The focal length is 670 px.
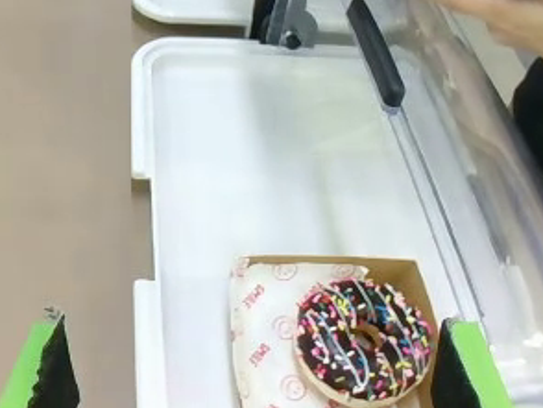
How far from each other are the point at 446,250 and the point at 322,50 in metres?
0.396

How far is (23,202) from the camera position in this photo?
0.510 metres

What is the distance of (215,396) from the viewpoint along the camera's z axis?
43.2cm

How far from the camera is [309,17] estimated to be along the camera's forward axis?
63.2cm

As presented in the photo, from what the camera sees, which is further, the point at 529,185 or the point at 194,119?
the point at 194,119

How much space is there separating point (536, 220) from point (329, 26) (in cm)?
41.1

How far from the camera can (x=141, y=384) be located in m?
0.408

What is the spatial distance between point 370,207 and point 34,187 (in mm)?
280

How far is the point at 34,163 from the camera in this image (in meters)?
0.536

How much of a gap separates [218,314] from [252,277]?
3.6cm

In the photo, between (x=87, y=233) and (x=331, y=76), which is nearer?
(x=87, y=233)

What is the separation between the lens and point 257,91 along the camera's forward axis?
2.061 feet

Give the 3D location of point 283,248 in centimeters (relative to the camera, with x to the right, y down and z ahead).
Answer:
(1.0, 3.5, 51.8)

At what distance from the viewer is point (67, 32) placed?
0.653m

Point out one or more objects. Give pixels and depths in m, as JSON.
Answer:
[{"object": "sprinkled donut", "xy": [366, 340], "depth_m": 0.433}]

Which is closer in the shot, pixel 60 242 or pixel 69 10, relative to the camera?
pixel 60 242

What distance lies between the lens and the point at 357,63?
67.4 centimetres

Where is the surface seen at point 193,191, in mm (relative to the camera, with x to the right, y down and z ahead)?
(-64, -10, 541)
